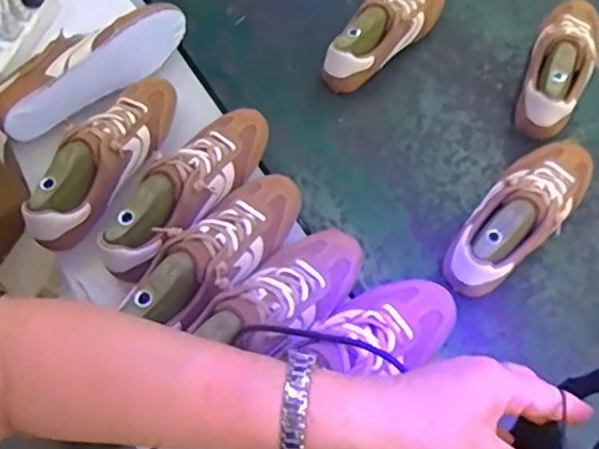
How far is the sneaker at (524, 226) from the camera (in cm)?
66.7
